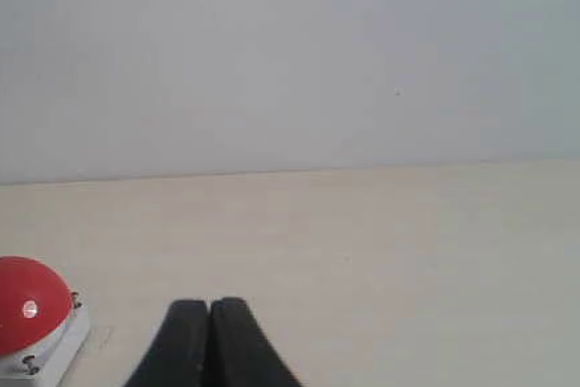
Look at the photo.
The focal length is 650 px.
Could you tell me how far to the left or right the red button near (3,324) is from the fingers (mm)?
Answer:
Left by 122 mm
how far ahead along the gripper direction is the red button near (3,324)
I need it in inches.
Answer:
9.8 in
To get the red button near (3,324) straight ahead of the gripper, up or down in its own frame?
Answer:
Down
